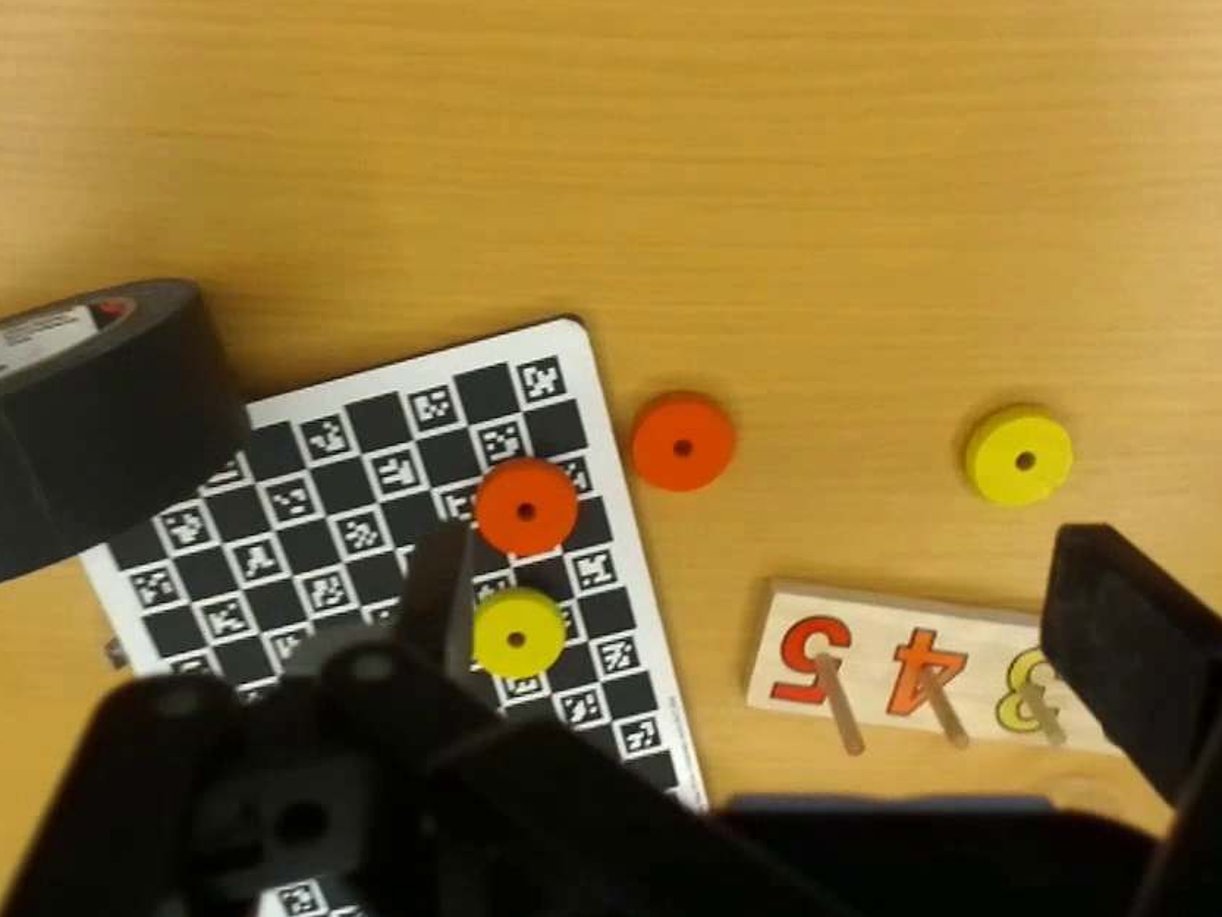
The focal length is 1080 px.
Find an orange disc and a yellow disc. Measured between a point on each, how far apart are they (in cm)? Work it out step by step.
Orange disc: at (527, 505), depth: about 39.8 cm
Yellow disc: at (1021, 443), depth: about 38.9 cm
Offset across the image: about 18.0 cm
Depth offset = 39.8 - 38.9 = 0.9 cm
Total distance = sqrt(offset across the image^2 + depth offset^2) = sqrt(18.0^2 + 0.9^2) = 18.0 cm
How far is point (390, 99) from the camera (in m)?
0.353
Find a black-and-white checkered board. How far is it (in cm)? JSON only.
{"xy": [266, 564], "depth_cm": 40.4}
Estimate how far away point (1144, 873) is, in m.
0.079
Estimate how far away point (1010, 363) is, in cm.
38.6
